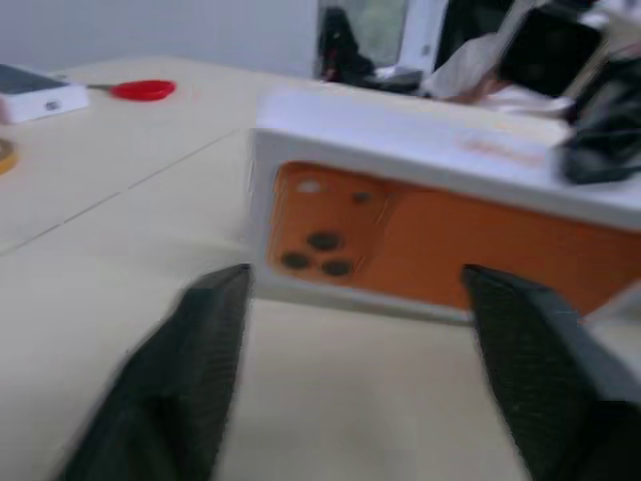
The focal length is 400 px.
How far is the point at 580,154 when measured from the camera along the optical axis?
148mm

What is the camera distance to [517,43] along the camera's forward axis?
210 millimetres

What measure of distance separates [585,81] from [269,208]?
0.178 metres

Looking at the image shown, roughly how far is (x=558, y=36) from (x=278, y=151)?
0.524ft

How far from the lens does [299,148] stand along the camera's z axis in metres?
0.150

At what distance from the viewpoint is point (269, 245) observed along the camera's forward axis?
0.606 ft

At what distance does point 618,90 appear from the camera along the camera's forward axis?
180 millimetres

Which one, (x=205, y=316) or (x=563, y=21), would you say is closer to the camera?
(x=205, y=316)

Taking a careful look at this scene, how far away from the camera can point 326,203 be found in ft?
0.546

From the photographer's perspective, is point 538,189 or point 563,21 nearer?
point 538,189

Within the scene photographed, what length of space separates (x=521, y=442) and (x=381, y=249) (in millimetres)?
112

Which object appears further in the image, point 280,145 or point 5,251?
point 5,251

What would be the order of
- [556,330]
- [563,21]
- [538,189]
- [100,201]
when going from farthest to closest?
[100,201] → [563,21] → [538,189] → [556,330]

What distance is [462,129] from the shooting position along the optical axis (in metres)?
0.168

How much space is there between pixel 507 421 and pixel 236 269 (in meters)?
0.068

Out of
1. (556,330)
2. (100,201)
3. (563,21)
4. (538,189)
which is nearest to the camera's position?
(556,330)

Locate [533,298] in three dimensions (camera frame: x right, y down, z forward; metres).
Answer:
(0.040, 0.010, 0.074)

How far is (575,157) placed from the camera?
0.483 ft

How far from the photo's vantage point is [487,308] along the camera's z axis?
8.9cm

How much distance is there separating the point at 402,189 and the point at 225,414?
109 millimetres

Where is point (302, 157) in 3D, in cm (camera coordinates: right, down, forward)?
(-0.7, -3.3, 15.3)

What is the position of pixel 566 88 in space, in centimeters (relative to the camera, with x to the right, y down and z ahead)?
(13.1, -8.3, 20.9)

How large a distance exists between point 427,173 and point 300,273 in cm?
7.8
